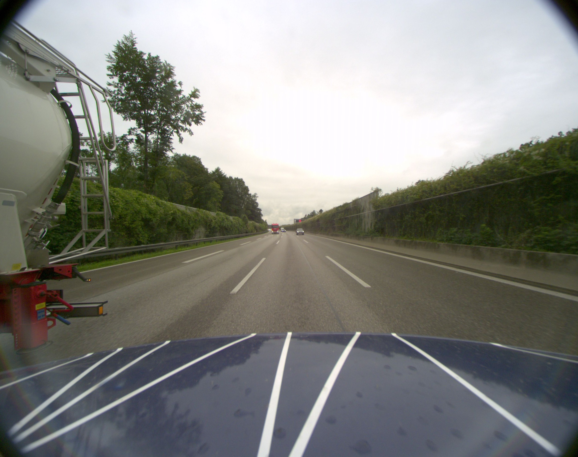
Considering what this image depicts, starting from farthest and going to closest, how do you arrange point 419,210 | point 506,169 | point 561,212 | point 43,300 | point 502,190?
point 419,210 > point 502,190 > point 506,169 > point 561,212 > point 43,300

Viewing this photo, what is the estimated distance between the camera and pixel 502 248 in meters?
6.88

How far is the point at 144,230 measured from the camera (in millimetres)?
15299

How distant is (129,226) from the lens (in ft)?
45.7

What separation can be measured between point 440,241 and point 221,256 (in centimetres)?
1174

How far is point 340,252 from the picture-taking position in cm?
1337

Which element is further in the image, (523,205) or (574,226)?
(523,205)

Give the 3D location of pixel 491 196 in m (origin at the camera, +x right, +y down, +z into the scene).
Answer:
(7.32, -1.24, 7.38)

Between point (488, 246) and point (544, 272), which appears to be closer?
point (544, 272)

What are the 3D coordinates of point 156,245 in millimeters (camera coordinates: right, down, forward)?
(-9319, 1038, 14144)

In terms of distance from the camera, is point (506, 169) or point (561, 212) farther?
point (506, 169)

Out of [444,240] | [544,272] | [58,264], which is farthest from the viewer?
[444,240]

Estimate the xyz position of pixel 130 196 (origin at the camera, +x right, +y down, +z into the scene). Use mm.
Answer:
(-11065, -2356, 14090)

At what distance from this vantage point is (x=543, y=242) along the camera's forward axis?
5289 millimetres

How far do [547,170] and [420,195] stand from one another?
4904 millimetres

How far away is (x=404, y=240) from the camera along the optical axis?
11.6m

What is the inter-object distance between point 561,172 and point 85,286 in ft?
31.8

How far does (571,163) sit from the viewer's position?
17.1 feet

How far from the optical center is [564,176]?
17.2 ft

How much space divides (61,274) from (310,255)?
1077 cm

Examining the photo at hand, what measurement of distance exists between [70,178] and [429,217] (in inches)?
508

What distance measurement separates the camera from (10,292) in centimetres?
222

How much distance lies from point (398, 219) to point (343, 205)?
43.4ft
